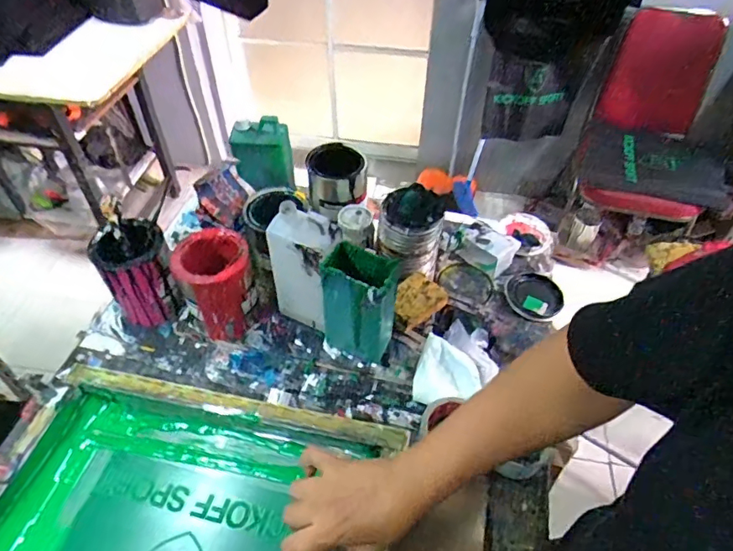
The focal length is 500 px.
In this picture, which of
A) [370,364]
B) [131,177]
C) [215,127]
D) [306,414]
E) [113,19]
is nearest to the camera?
[306,414]

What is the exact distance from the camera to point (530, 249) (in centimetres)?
96.3

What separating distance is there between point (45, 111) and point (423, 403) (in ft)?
5.165

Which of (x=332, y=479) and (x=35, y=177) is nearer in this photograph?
(x=332, y=479)

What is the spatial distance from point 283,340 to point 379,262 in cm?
21.7

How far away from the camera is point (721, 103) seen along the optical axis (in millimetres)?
1782

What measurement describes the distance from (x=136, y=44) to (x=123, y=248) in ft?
4.881

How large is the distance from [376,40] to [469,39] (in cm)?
52.9

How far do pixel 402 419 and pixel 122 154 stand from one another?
5.936 ft

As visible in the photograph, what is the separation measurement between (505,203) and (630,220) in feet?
1.722

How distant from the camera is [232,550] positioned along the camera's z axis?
59.1 centimetres

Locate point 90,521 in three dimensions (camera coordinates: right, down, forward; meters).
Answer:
(-0.348, 0.310, 0.630)

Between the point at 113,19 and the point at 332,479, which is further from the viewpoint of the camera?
the point at 113,19

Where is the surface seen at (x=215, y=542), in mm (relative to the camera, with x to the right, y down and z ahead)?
(-181, 319, 597)

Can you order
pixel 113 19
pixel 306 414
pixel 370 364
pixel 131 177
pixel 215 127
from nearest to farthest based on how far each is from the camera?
pixel 306 414, pixel 370 364, pixel 113 19, pixel 131 177, pixel 215 127

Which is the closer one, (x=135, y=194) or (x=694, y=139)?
(x=694, y=139)

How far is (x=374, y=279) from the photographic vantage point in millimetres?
704

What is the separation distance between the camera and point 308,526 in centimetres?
47.5

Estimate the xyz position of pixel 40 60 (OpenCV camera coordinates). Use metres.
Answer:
(-1.100, -0.723, 1.684)

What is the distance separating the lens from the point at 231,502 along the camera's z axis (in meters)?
0.627

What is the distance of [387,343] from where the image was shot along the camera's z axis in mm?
770

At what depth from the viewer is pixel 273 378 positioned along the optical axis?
2.543 feet

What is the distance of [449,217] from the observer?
3.411 feet
